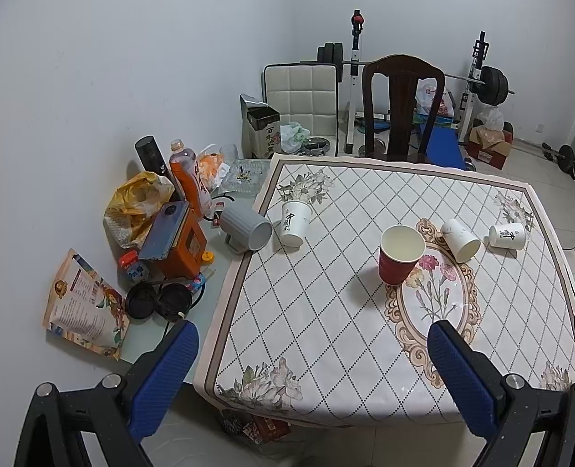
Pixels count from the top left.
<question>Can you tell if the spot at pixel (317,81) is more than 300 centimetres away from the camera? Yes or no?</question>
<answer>no</answer>
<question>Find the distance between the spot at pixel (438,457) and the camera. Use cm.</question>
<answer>73.9 centimetres</answer>
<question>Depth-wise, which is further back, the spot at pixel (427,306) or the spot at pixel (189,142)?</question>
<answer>the spot at pixel (189,142)</answer>
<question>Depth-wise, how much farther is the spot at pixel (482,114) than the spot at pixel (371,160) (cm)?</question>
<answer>92.8 centimetres</answer>
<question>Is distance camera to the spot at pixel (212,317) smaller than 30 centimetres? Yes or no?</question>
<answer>no</answer>
